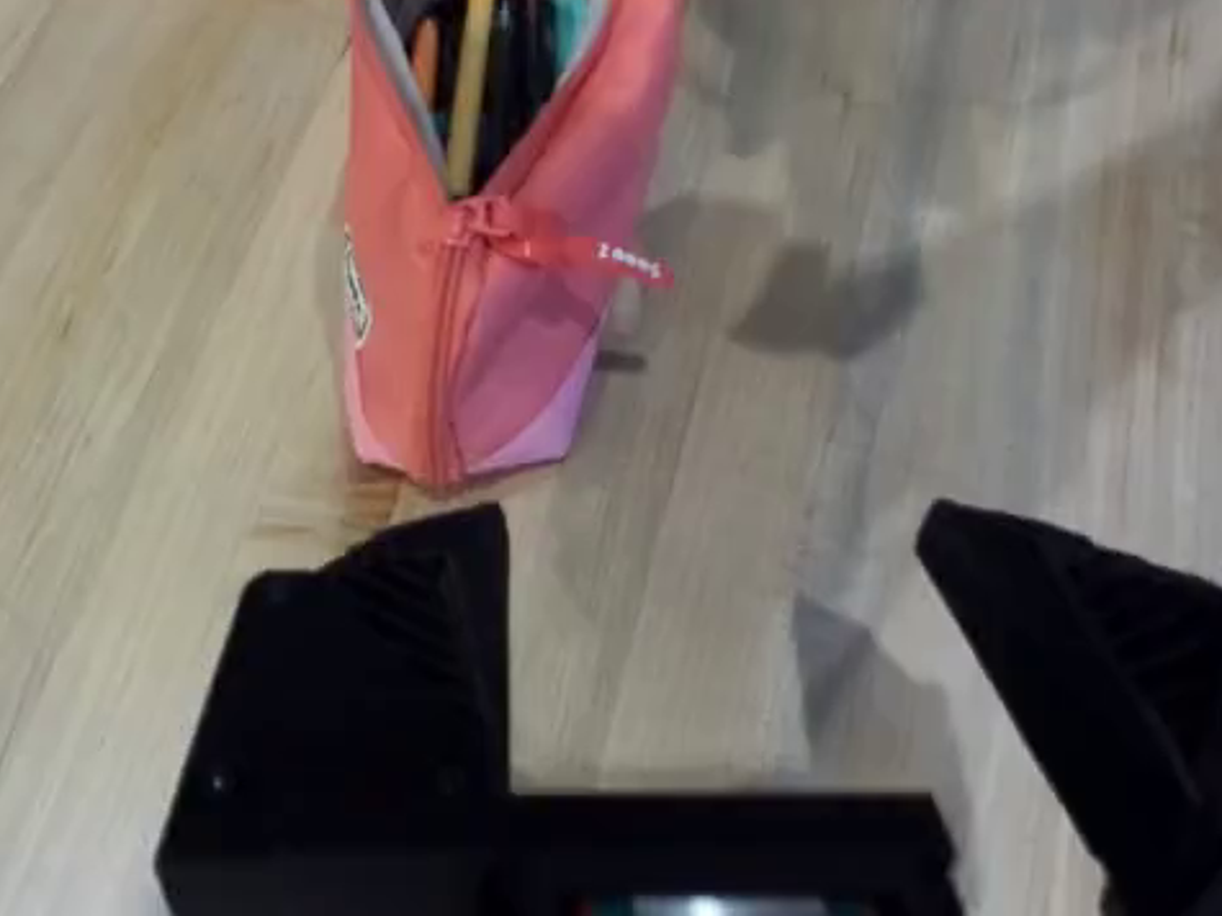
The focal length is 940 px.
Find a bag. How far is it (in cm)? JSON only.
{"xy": [484, 274], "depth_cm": 26.9}
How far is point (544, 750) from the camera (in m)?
0.30
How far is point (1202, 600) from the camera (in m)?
0.15
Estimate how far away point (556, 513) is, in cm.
32.7
